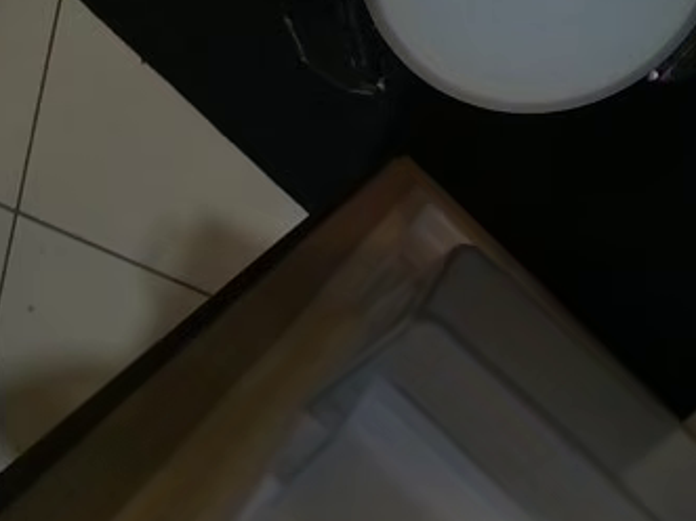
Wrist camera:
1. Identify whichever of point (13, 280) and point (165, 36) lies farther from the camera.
point (13, 280)
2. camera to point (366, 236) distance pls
50.6 cm
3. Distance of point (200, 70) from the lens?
73.7 cm
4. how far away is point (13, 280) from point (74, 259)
7.9 cm
